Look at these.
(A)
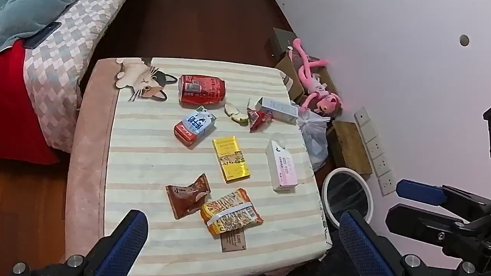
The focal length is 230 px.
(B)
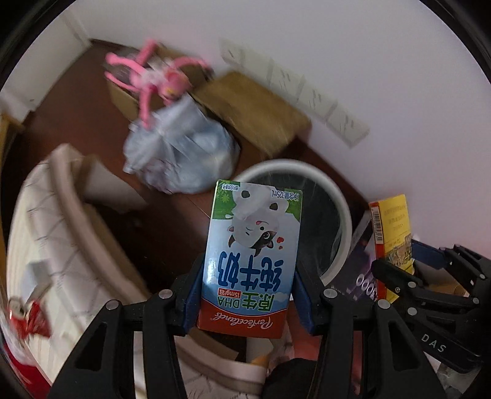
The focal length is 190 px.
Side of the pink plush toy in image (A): right.
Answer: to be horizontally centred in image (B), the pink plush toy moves right.
